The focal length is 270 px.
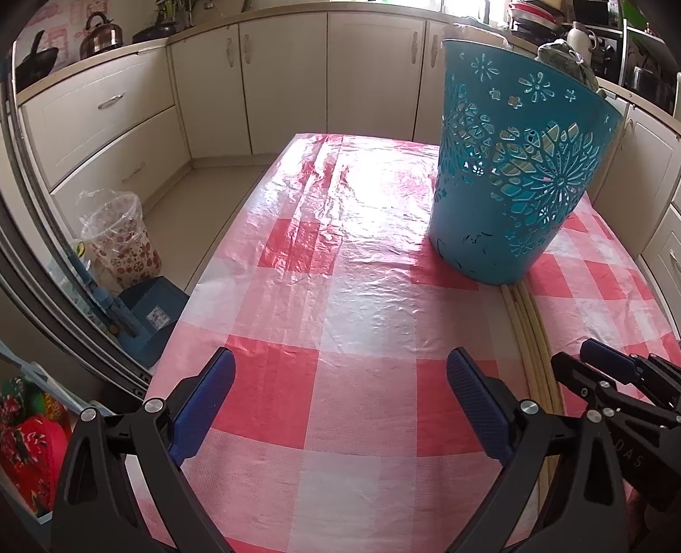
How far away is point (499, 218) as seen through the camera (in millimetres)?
140

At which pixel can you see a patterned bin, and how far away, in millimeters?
(120, 241), 546 millimeters

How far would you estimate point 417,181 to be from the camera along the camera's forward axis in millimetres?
276

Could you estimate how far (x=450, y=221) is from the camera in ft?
0.569

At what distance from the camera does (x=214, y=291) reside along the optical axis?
0.536 ft

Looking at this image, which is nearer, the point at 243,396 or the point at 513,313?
the point at 243,396

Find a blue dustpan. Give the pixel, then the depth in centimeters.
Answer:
(146, 314), 62.5 centimeters

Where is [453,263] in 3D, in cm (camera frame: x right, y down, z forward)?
(8.5, -1.0, 18.8)

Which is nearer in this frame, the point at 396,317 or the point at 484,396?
the point at 484,396

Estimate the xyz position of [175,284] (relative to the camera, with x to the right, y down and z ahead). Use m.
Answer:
(-0.520, 0.026, 0.727)

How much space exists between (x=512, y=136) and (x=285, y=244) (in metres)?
0.167

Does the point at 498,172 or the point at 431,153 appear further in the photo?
the point at 431,153

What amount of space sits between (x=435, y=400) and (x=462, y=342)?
0.140 ft

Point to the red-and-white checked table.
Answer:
(342, 306)

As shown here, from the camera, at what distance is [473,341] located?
0.149 m

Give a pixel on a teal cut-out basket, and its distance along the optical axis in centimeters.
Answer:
(511, 175), 11.7 centimeters

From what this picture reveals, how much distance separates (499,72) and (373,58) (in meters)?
1.001

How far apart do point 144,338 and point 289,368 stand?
0.582m

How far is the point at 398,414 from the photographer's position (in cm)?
12.0

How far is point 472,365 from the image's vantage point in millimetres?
89

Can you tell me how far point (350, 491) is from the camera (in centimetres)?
9.3
